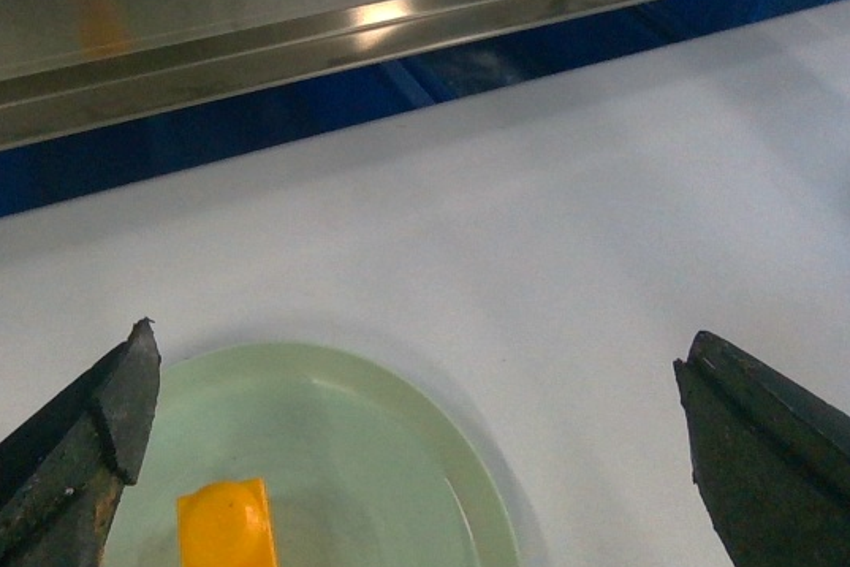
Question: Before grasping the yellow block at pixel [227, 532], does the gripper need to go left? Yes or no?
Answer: yes

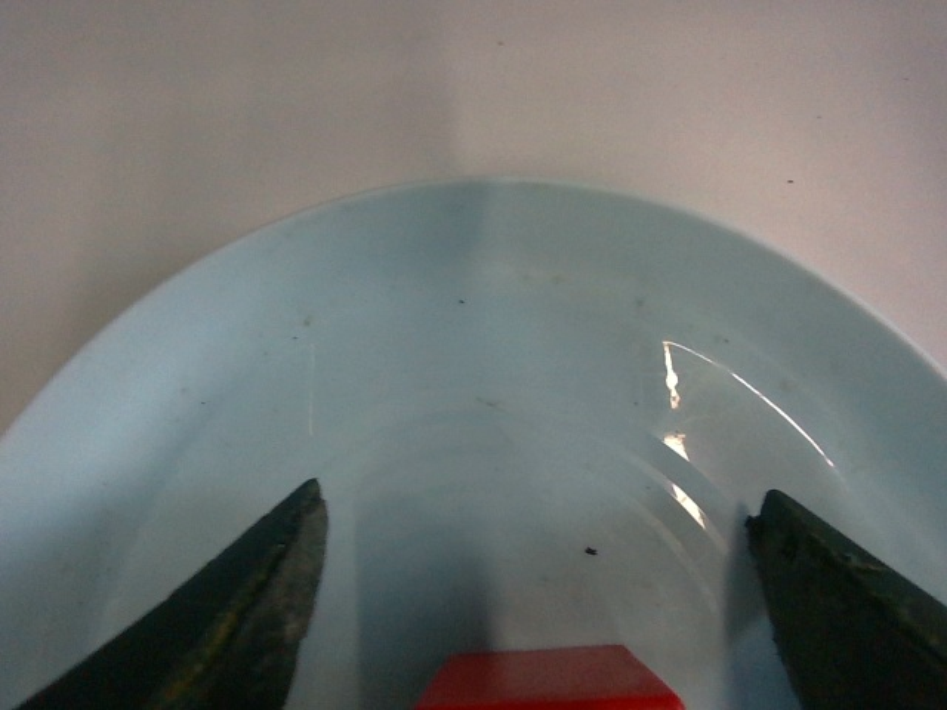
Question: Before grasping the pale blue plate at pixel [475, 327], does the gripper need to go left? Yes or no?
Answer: yes

